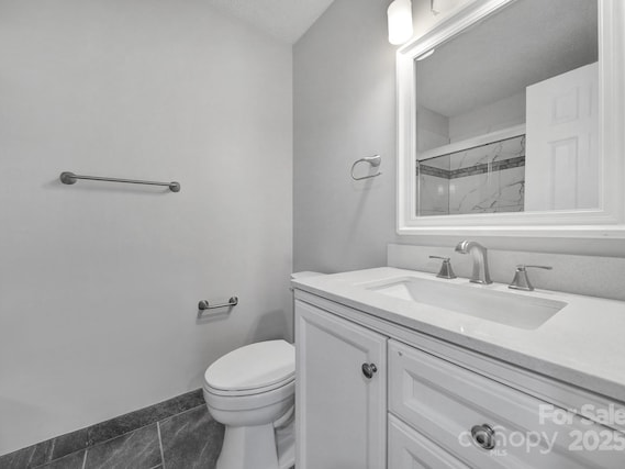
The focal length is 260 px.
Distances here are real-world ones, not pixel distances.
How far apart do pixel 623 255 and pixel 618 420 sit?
0.56m

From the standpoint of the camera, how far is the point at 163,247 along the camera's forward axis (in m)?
1.32

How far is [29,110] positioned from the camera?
1.01 meters

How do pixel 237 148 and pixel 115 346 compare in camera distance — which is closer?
pixel 115 346

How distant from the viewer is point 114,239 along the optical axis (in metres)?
1.20

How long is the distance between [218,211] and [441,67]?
4.15 feet

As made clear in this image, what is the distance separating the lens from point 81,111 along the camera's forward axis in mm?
1114

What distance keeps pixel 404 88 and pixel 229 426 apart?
1574 millimetres

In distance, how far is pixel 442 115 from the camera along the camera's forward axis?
1.04 meters

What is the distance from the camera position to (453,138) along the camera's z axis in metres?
1.00

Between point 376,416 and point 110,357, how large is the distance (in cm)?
128

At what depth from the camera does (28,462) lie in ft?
3.23

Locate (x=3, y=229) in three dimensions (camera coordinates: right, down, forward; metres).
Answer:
(-1.24, -0.02, 0.98)

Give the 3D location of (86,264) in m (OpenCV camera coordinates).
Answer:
(-1.04, 0.14, 1.13)

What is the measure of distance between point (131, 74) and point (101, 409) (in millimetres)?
1614

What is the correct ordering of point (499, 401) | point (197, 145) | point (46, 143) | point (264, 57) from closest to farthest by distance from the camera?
point (499, 401), point (46, 143), point (197, 145), point (264, 57)

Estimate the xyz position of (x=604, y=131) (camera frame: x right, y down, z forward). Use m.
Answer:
(0.72, -0.26, 0.68)

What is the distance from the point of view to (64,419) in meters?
1.08

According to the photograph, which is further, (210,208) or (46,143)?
(210,208)

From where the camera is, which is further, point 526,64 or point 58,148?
point 58,148

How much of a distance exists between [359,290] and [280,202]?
3.80 feet

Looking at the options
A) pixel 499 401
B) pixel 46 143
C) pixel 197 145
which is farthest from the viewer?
pixel 197 145

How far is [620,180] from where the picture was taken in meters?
0.66
